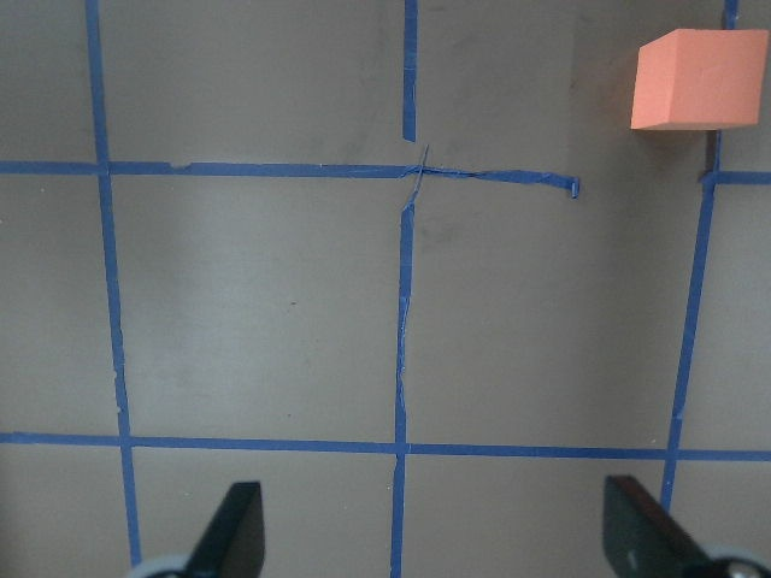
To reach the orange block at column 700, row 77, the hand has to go right.
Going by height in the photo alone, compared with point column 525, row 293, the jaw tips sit lower.
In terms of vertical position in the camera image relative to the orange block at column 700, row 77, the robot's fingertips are further down.
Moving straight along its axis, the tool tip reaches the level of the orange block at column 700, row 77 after 9 in.
